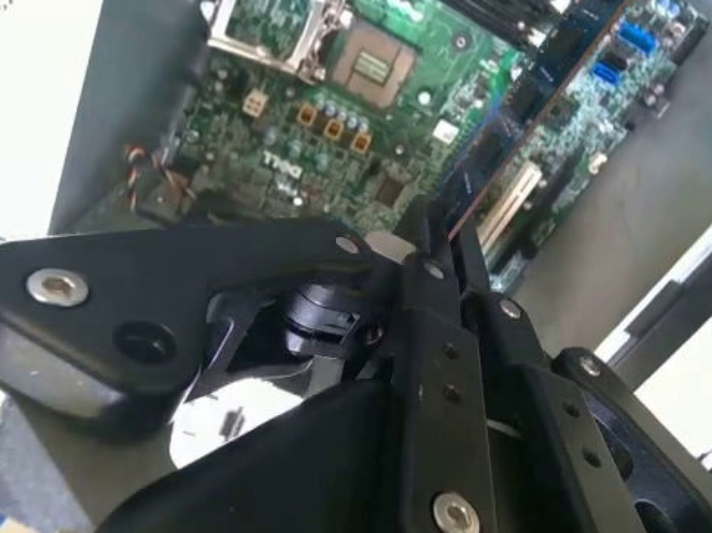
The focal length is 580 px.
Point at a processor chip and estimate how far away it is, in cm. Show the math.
Pixel: (375, 62)
Opposite edges: (342, 50), (404, 81)
Apparent size = √((404 − 342)² + (81 − 50)²) = 69 px
True size ≈ 4.0 cm
Depth = focal length × true size ÷ apparent size = 580 × 4.0 ÷ 69 = 33.6 cm
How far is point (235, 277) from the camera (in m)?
0.089
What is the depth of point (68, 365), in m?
0.064
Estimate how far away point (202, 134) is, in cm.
36.6
